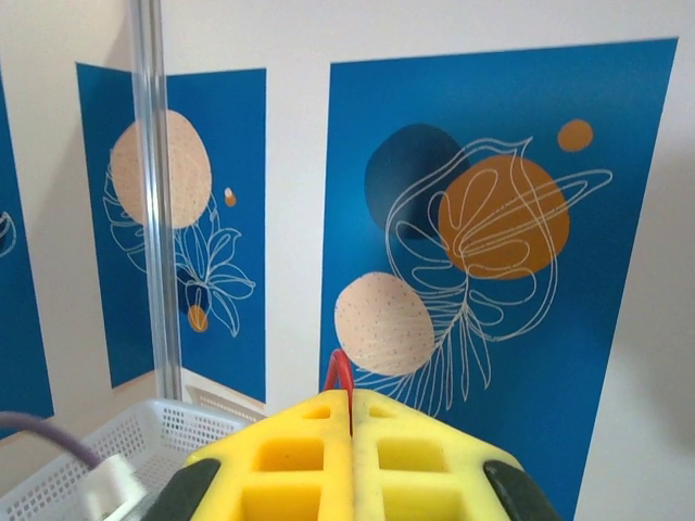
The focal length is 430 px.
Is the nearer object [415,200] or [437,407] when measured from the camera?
[415,200]

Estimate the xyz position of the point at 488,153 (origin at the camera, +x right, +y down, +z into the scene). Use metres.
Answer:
(0.180, -0.135, 0.536)

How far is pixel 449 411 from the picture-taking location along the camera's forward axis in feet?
2.07

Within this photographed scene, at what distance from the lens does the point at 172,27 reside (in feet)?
2.56

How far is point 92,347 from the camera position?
814 mm

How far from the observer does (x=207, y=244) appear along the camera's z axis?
0.84 metres

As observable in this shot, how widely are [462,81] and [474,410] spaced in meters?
0.45

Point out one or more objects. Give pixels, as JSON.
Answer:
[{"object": "thin red wire", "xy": [340, 375]}]

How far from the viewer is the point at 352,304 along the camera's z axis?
686 millimetres

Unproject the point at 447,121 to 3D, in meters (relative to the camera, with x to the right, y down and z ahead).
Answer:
(0.134, -0.182, 0.554)

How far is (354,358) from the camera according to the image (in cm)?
70.4

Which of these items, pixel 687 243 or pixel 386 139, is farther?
pixel 386 139

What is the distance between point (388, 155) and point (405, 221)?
97 mm

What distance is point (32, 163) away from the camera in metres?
0.68

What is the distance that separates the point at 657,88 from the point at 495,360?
36.5cm

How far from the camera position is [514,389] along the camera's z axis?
0.57 meters

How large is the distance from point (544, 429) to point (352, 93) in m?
0.53

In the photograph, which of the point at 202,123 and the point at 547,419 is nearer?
the point at 547,419
